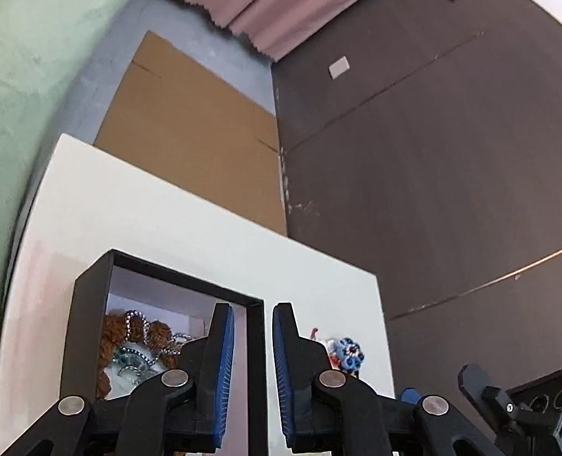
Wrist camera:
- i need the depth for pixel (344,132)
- 1.14 meters
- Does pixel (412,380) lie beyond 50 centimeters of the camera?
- yes
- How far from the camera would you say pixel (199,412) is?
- 0.07 meters
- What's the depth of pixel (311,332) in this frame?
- 0.33 meters
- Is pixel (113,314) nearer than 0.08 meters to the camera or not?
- no
